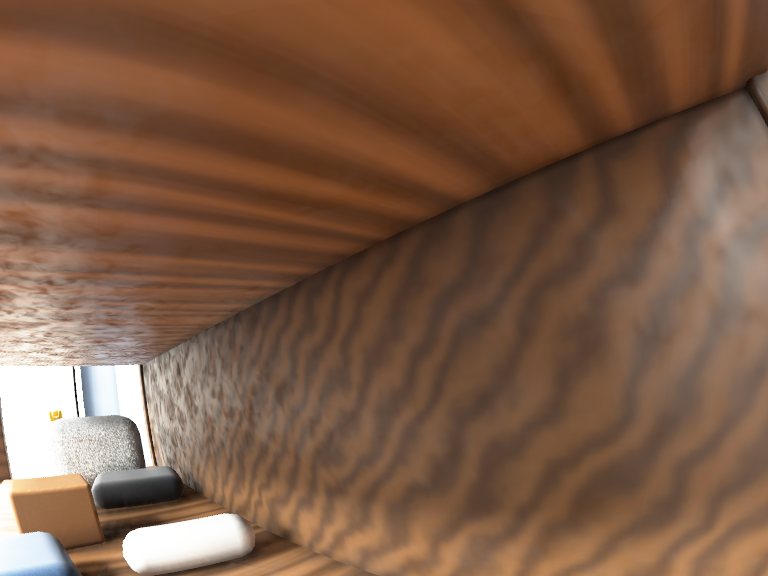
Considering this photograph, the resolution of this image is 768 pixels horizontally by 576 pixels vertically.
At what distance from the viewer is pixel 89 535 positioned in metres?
0.330

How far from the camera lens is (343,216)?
0.847 ft

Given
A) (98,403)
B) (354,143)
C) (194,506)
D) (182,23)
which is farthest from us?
(98,403)

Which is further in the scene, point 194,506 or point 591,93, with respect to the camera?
point 194,506

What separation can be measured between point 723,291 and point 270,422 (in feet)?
1.574

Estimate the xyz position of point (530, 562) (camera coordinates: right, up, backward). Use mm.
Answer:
(110, -207, -208)

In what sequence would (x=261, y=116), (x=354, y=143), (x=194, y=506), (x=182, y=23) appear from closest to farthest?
(x=182, y=23) < (x=261, y=116) < (x=354, y=143) < (x=194, y=506)

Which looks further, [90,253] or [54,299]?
[54,299]

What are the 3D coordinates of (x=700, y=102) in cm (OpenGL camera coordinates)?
(19.7, 11.6, -14.8)

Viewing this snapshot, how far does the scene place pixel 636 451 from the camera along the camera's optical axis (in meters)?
0.174

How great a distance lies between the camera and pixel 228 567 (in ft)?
1.085

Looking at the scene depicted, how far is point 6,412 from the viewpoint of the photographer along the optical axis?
117.5cm

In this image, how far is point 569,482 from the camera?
20.1cm

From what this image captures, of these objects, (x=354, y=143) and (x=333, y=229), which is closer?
(x=354, y=143)

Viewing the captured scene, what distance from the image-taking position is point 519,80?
0.458 feet

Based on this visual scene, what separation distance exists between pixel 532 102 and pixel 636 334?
14.5 centimetres

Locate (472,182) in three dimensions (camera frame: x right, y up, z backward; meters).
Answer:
(0.060, 0.071, -0.238)

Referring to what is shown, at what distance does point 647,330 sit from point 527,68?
0.524ft

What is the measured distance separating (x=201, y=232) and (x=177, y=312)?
0.859ft

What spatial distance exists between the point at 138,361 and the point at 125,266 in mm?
865

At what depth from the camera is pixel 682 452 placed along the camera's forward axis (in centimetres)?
15.4

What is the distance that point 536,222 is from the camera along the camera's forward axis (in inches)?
9.08

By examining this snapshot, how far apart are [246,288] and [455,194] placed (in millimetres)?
255
